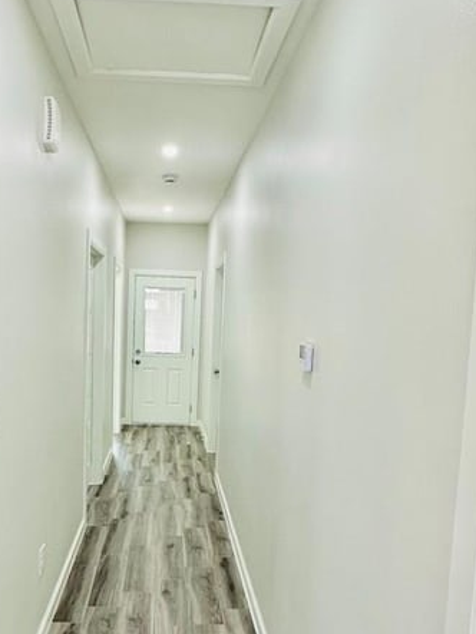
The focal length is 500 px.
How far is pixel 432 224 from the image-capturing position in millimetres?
999

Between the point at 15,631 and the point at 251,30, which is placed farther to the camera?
the point at 251,30

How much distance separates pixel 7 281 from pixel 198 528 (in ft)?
8.06

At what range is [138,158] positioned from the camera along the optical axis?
3.57 meters

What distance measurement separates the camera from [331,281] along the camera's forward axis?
5.04 ft

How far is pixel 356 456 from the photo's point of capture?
126cm

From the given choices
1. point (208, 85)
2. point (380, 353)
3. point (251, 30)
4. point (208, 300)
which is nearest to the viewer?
point (380, 353)

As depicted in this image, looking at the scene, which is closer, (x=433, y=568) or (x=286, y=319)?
(x=433, y=568)

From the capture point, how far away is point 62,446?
2.46 metres

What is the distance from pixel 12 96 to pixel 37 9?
0.46m

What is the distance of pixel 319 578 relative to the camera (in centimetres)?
148

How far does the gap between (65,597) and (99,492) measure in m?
1.50

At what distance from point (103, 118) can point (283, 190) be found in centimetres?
126

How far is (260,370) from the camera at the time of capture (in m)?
2.56

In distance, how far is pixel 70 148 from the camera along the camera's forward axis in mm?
2516

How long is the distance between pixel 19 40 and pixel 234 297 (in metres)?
2.27

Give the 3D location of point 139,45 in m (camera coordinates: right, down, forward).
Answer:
(-0.42, -1.10, 2.07)

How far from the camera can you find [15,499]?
162 cm

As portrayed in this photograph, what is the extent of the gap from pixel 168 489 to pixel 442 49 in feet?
12.2

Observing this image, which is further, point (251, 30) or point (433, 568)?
point (251, 30)

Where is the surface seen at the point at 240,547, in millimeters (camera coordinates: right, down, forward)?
(-4, 1386, 2897)

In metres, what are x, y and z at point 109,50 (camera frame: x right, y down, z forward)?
(-0.55, -1.10, 2.10)

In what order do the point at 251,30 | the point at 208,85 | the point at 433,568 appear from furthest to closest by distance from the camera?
the point at 208,85, the point at 251,30, the point at 433,568
